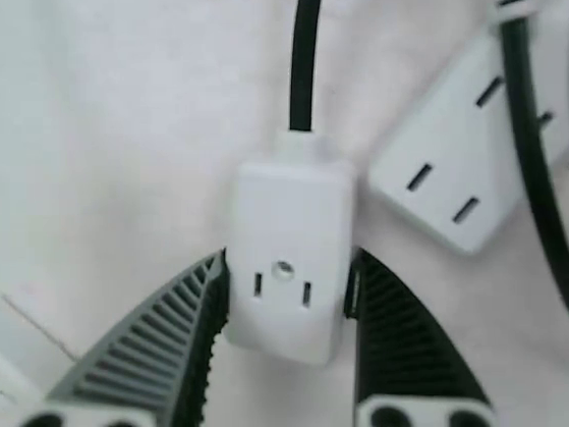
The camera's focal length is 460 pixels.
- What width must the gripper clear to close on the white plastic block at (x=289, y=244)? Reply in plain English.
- In reality, the white plastic block at (x=289, y=244) is 28 millimeters wide.
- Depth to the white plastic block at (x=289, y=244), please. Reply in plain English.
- In this image, the depth of the white plastic block at (x=289, y=244) is roughly 104 millimeters.
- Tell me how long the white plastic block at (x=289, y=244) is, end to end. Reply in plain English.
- The true length of the white plastic block at (x=289, y=244), not its pixel size, is 53 millimeters.
